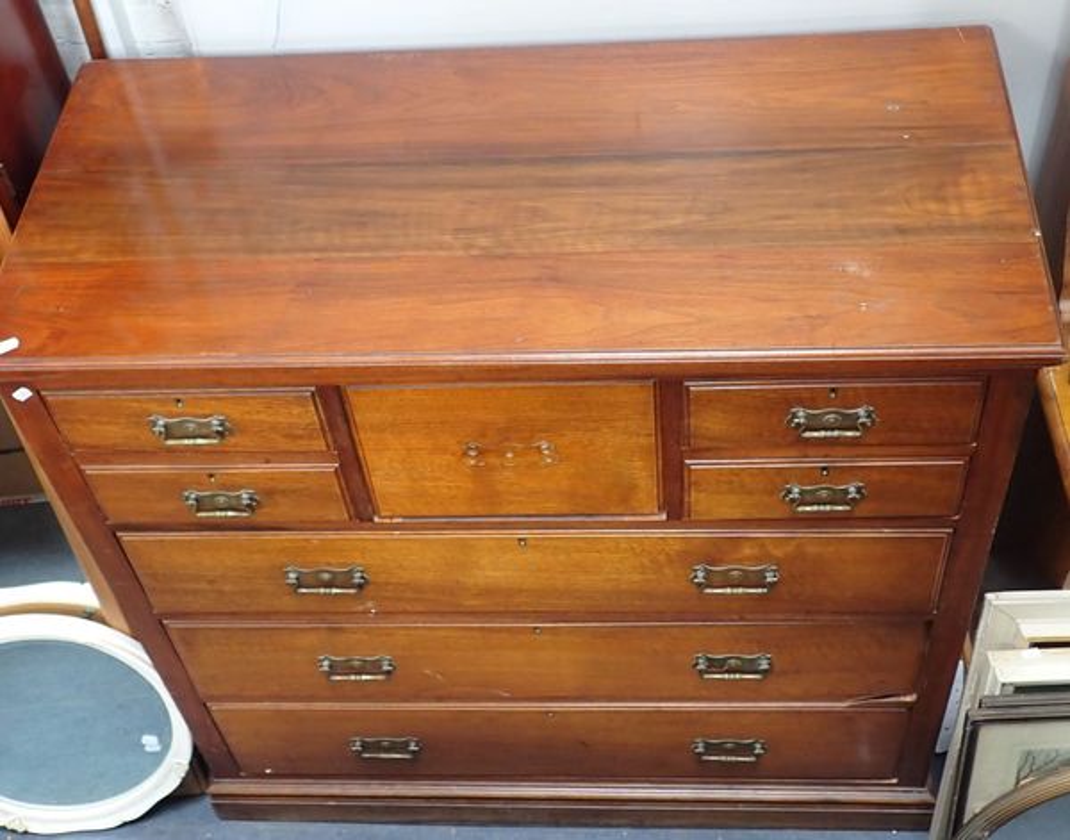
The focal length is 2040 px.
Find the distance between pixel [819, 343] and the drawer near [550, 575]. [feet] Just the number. 1.7
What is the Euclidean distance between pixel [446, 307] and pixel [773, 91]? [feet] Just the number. 1.8
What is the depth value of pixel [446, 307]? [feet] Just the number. 7.8
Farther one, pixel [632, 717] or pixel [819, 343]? pixel [632, 717]
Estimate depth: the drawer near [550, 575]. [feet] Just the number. 8.6
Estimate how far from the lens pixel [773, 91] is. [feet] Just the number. 8.5
